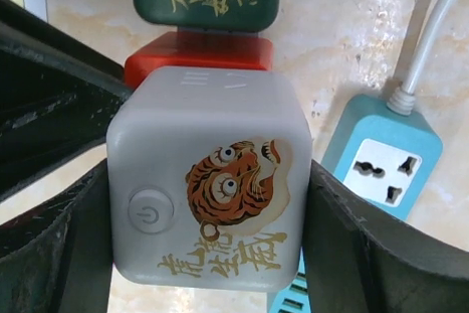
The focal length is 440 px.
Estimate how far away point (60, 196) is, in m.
0.105
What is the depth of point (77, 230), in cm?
9.2
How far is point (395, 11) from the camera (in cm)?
23.8
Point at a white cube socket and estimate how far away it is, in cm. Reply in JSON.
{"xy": [209, 138], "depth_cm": 11.4}
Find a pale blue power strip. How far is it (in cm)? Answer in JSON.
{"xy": [369, 122], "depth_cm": 22.9}
